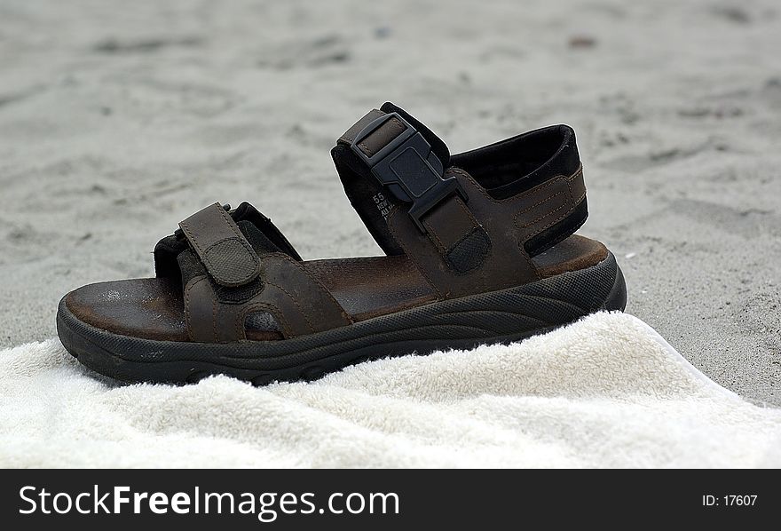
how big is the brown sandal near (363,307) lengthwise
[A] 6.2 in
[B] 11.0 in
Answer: B
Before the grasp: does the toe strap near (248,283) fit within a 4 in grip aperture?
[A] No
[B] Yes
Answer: B
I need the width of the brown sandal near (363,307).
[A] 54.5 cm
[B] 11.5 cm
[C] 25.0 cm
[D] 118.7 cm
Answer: B
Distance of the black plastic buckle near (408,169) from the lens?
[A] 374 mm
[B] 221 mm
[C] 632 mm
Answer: C
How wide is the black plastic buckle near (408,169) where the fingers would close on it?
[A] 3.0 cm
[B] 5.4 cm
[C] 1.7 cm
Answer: A
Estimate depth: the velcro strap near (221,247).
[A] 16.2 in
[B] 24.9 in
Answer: B
